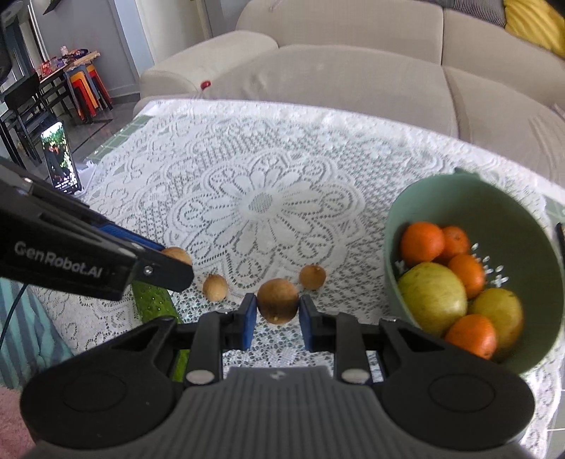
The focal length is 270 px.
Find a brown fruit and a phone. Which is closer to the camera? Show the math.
Brown fruit: at (277, 295), depth ≈ 14.2 cm
Phone: at (63, 172), depth ≈ 38.9 cm
Comparison: 14.2 < 38.9
Closer to the camera: brown fruit
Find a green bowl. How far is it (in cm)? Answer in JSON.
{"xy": [505, 230], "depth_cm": 21.2}
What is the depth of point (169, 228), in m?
0.34
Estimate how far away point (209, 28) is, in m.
2.23
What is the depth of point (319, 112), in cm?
48.8
